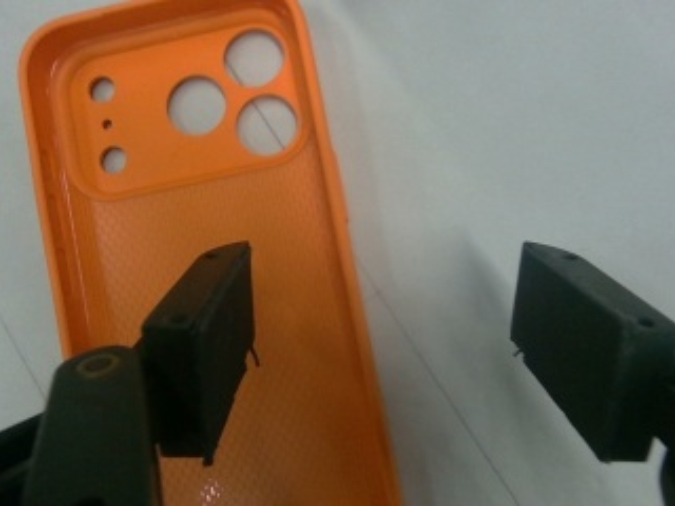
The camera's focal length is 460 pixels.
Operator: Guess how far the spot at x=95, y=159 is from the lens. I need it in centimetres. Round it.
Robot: Roughly 13cm from the viewpoint.
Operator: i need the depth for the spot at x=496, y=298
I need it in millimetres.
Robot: The spot at x=496, y=298 sits about 120mm away.
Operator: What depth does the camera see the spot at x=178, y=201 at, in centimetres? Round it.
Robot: That's 13cm.
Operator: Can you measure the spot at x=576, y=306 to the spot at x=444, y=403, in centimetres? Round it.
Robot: The distance is about 5cm.
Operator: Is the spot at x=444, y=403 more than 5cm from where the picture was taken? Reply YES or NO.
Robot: YES
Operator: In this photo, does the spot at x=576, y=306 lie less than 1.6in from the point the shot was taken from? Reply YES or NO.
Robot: NO
